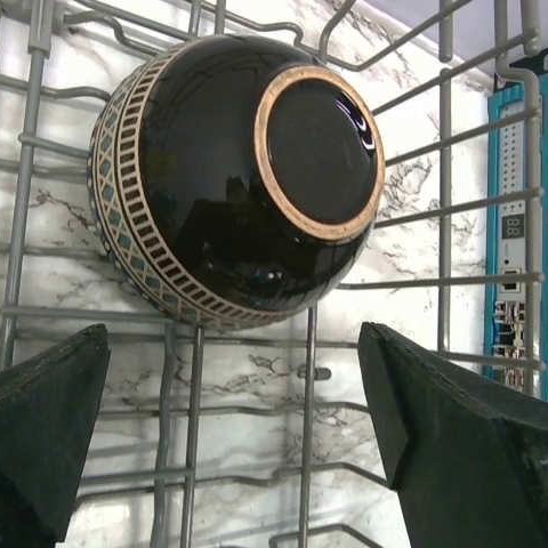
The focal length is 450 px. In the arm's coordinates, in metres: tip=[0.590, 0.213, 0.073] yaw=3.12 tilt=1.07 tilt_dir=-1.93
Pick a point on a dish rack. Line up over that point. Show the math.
Dish rack: at (38, 19)
Where the gripper would land: (217, 335)
Error right in the image ≈ -0.061 m
Error up in the image ≈ 0.110 m
Image right, in the arm's axes = (cos(yaw), sin(yaw)) = (cos(3.12), sin(3.12)) = (-1.000, 0.022)
Image up, in the arm's axes = (-sin(yaw), cos(yaw)) = (-0.022, -1.000)
Move = error right · image right + error up · image up = -0.061 · (-1.000, 0.022) + 0.110 · (-0.022, -1.000) = (0.059, -0.111) m
Goal = tip + move = (0.590, 0.213) + (0.059, -0.111) = (0.649, 0.102) m
Length of the move = √(0.059² + (-0.111)²) = 0.126 m
Lined up before the move (within 0.02 m)? 0.126 ≥ 0.02, so no
